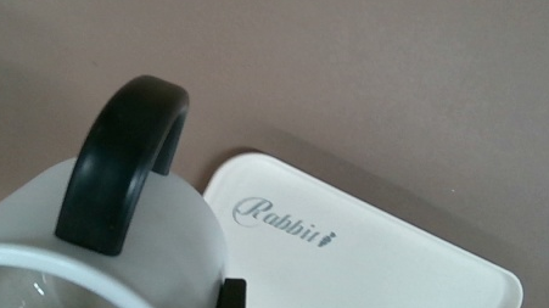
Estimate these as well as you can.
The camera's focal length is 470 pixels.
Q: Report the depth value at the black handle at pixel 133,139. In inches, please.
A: From the lens, the black handle at pixel 133,139 is about 4.2 in away.
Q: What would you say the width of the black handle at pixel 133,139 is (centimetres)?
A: The black handle at pixel 133,139 measures 1.5 cm across.
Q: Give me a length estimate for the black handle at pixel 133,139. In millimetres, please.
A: Lengthwise, the black handle at pixel 133,139 comes in at around 46 mm.
